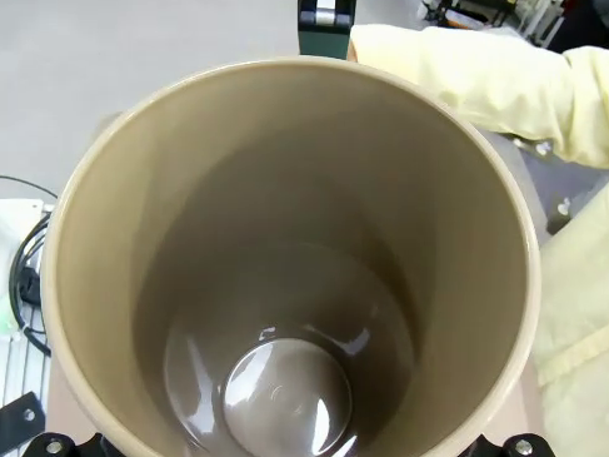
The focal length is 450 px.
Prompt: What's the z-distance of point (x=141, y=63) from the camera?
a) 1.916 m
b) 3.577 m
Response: a)

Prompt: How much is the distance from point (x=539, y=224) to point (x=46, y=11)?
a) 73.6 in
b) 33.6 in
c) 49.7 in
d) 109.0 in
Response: d)

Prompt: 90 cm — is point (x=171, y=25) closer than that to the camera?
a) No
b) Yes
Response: a)

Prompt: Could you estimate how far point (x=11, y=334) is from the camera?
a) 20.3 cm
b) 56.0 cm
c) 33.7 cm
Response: b)

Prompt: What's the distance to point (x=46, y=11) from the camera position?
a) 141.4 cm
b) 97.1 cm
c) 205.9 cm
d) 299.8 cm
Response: c)

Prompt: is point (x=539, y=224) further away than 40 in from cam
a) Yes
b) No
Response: a)

